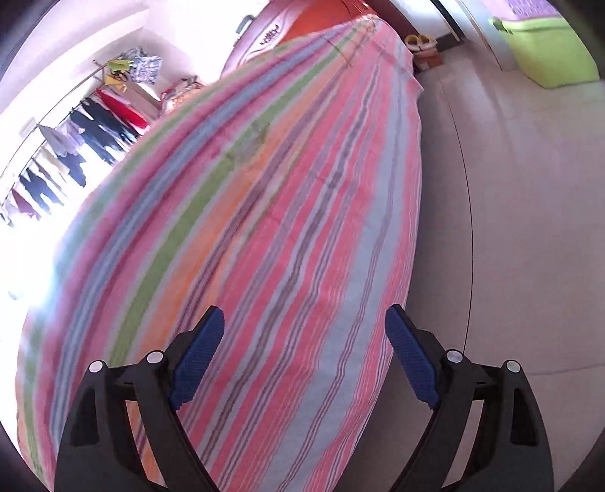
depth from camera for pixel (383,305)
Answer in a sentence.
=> It's 0.216 meters away.
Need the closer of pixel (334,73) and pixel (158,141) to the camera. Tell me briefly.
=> pixel (158,141)
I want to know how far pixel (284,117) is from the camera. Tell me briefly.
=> Estimated at 0.204 meters.
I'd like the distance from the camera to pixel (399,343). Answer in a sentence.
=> I'd estimate 0.092 meters.
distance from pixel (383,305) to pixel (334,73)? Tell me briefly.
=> Estimated: 0.320 meters.
